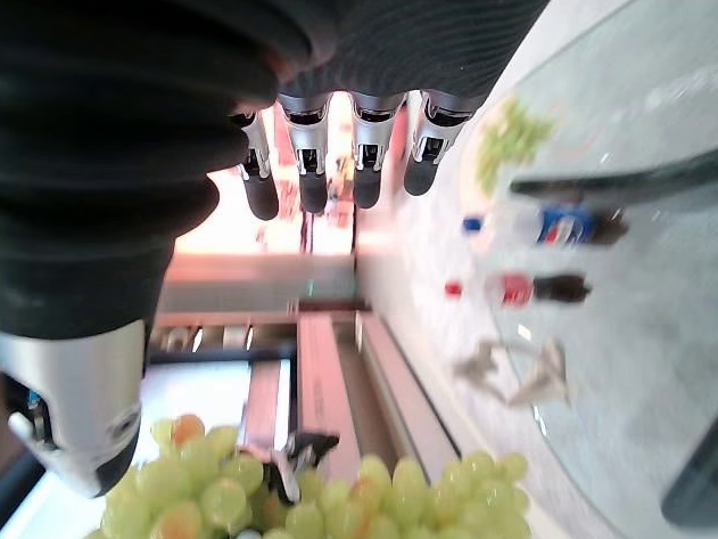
[request] How far is the surface at [658, 491] from where the picture was taken? Report lengths in mm. A rough figure will do.
[reply] Approximately 494 millimetres.
[request] In three-dimensional space, how far apart are the surface at [658, 491] and the surface at [380, 157]? Report lengths in mm. A rough figure will do.
[reply] Roughly 627 millimetres in a straight line.
[request] What depth does the camera see the surface at [380, 157] at? Report lengths in mm. A rough figure will do.
[reply] It's about 167 millimetres away.
